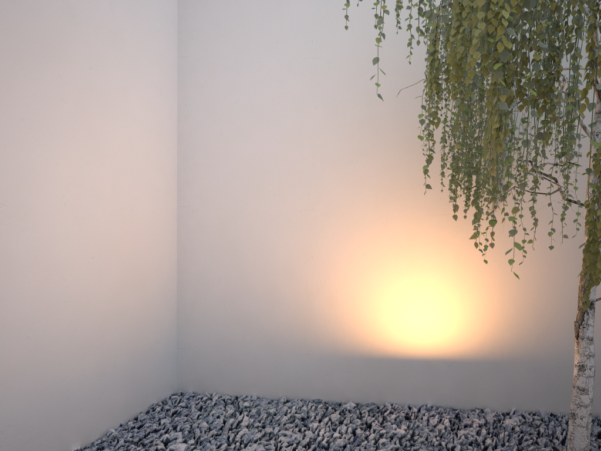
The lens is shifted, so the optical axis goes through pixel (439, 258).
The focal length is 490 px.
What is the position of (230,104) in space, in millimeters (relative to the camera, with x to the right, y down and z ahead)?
(-1249, -909, 2915)

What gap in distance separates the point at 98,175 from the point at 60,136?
0.26 metres

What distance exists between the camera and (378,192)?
9.50 ft

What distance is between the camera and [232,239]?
2982 millimetres

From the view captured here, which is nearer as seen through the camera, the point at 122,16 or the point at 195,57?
the point at 122,16

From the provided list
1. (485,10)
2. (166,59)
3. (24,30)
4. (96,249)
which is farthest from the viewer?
(166,59)

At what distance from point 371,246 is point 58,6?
1788 mm

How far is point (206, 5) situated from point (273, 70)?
0.55 metres

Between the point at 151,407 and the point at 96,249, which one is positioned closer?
the point at 96,249

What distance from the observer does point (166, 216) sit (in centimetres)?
290

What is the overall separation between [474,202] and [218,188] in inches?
62.8

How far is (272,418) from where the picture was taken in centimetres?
275

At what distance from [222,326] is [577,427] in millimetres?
2151

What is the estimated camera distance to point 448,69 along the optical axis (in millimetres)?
1888

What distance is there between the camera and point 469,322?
2.92 meters

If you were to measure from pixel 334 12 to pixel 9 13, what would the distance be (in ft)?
4.85

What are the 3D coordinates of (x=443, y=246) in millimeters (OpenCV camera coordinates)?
(22, -74, 2895)

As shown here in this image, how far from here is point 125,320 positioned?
8.53 feet

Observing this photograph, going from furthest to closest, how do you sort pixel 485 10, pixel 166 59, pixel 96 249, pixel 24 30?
1. pixel 166 59
2. pixel 96 249
3. pixel 24 30
4. pixel 485 10

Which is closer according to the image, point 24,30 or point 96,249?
point 24,30

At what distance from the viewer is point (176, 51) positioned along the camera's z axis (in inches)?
114

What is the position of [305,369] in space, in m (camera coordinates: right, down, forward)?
(-0.81, 0.68, 3.02)

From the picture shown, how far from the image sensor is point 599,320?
2.87 m
